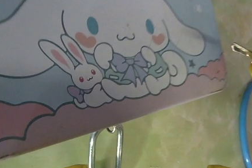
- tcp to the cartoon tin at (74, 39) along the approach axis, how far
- Roughly 25 mm.
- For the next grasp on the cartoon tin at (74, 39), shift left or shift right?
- Going by the photo, left.
